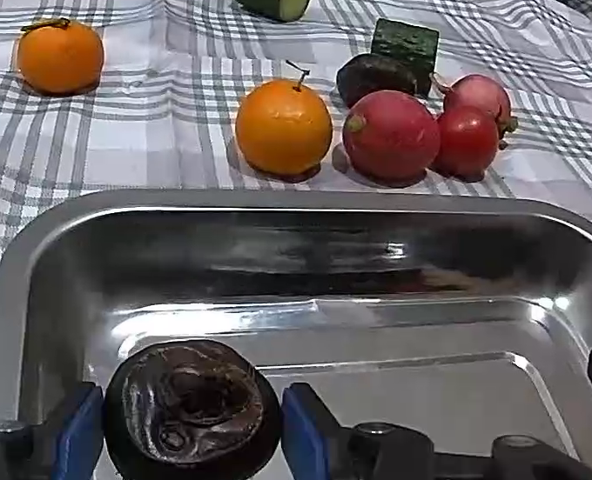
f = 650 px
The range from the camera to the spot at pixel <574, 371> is 249mm.
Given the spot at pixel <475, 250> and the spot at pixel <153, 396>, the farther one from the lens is the spot at pixel <475, 250>.
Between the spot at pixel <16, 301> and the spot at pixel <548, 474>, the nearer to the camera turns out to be the spot at pixel <548, 474>.
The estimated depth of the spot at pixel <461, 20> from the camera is 481mm.
